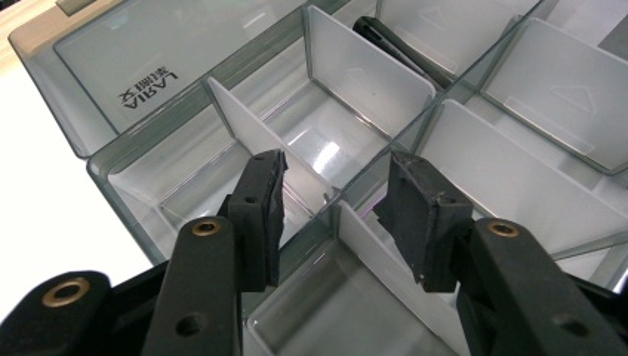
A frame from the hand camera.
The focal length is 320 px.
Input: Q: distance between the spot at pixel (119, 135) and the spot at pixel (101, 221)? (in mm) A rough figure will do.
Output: ~55 mm
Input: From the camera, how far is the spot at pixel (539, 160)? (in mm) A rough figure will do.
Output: Roughly 90 mm from the viewpoint.
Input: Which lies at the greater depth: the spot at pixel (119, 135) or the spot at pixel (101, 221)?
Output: The spot at pixel (101, 221) sits farther back.
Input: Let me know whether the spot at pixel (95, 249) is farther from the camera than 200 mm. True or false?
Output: false
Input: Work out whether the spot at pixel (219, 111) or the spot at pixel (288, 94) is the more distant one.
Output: I think the spot at pixel (288, 94).
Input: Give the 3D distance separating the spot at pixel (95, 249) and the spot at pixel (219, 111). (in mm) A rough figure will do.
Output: About 78 mm, straight-line.
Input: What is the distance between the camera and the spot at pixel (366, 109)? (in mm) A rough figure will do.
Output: About 143 mm.
